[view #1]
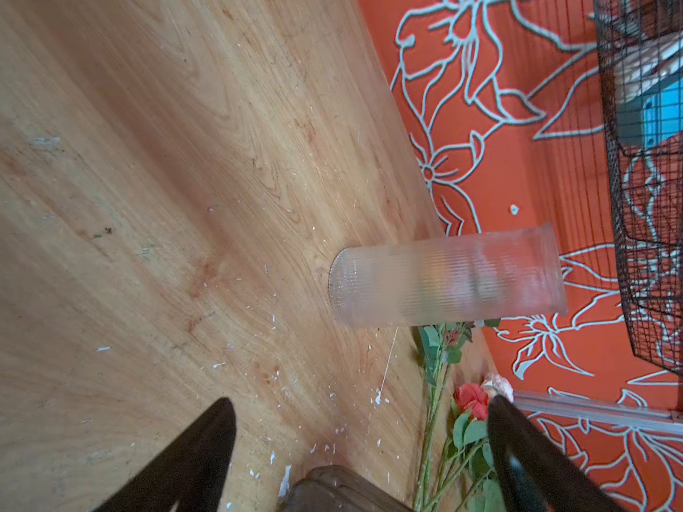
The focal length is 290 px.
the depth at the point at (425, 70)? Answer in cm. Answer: 46.1 cm or so.
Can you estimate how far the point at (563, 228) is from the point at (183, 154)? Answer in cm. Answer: Best guess: 60.4 cm.
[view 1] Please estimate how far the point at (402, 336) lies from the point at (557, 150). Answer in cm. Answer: I get 37.7 cm.
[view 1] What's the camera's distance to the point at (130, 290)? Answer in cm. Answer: About 17.8 cm from the camera.
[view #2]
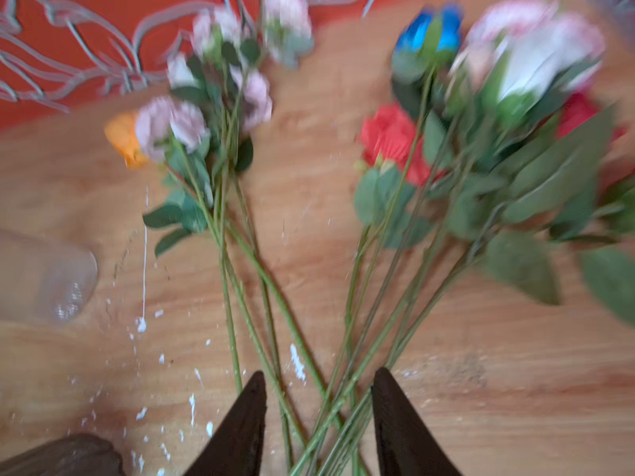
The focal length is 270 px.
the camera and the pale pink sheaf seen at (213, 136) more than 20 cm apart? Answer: Yes.
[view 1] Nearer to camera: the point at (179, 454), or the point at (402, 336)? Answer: Closer: the point at (179, 454)
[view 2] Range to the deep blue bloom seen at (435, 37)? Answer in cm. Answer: I'd estimate 24.8 cm.
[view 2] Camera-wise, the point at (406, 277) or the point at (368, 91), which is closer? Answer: The point at (406, 277) is closer.
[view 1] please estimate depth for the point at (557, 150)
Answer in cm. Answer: It's roughly 44.3 cm from the lens.
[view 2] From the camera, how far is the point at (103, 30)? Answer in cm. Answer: 38.7 cm, roughly.
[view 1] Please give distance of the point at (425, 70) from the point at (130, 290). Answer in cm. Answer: My estimate is 49.3 cm.
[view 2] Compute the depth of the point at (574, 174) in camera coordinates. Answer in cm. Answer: I'd estimate 16.2 cm.
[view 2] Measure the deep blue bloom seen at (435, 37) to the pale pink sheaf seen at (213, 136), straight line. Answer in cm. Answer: Around 25.2 cm, point to point.
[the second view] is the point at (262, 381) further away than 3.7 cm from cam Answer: Yes.
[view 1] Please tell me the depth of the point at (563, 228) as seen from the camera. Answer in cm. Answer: The camera is 51.0 cm from the point at (563, 228).
